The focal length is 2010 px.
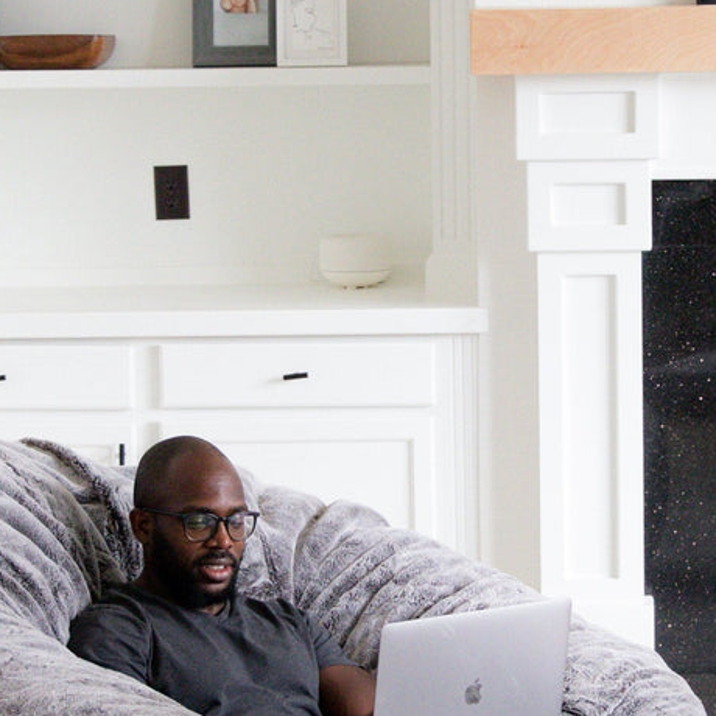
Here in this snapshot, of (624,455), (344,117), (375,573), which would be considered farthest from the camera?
(344,117)

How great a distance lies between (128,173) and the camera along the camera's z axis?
4.76m

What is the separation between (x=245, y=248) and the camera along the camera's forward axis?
475cm

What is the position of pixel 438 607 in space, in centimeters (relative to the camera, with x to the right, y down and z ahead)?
(12, 38, 303)

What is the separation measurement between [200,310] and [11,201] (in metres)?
0.85

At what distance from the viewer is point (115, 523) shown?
3.03 m

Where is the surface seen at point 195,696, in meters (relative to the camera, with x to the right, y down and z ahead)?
(-0.21, 0.45, 2.67)

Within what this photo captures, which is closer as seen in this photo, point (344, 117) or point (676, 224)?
point (676, 224)

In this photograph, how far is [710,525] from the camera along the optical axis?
4.03 m

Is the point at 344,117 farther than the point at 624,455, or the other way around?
the point at 344,117

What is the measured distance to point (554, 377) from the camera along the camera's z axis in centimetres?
401

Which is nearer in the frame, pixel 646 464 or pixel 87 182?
pixel 646 464

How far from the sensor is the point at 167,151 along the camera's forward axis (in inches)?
187

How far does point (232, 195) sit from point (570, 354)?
42.6 inches

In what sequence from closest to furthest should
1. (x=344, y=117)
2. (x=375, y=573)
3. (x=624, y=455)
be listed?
(x=375, y=573), (x=624, y=455), (x=344, y=117)

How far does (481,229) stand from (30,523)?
154 centimetres

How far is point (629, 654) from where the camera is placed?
287 cm

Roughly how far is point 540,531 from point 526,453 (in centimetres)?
16

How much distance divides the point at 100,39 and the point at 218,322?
0.81 meters

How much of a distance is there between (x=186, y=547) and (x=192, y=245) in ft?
6.92

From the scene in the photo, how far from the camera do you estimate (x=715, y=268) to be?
400 centimetres

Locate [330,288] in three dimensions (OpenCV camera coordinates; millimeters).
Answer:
(-60, -154, 4540)

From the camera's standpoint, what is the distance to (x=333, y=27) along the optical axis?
4512mm
